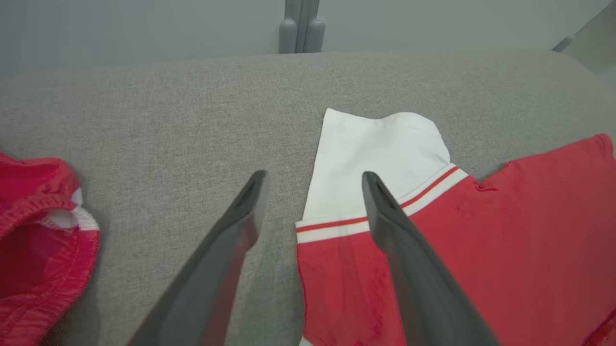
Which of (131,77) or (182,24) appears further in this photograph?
(182,24)

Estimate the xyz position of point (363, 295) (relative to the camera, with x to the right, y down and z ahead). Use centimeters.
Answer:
(3.8, 8.9, 16.0)

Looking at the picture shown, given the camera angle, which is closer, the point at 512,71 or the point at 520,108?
the point at 520,108

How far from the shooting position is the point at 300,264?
6.44 inches

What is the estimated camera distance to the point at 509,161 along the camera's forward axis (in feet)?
0.798

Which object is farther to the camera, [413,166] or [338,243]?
[413,166]

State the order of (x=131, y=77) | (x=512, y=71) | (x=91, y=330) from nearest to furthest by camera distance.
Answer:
(x=91, y=330) → (x=131, y=77) → (x=512, y=71)

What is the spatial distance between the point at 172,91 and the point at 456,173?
28.0 cm

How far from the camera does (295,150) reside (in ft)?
0.690

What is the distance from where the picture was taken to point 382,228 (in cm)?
8.1

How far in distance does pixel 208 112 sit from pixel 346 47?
51.0 cm

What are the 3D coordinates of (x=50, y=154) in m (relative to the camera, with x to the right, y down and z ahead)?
(-0.208, -0.009, 0.180)

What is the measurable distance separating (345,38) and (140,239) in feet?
1.981

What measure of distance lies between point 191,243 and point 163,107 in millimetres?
132

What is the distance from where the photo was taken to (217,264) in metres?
0.066

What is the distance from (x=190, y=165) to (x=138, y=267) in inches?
3.13

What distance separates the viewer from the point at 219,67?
26.0cm

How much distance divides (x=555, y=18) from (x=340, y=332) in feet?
3.511

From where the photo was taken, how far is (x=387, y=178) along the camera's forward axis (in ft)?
0.672

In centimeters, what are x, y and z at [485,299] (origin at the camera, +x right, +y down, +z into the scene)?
(12.7, 9.6, 16.3)

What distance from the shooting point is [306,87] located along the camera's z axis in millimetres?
254

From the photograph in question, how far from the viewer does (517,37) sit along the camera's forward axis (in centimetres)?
71.5

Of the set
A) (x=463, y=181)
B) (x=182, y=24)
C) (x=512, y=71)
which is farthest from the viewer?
(x=182, y=24)
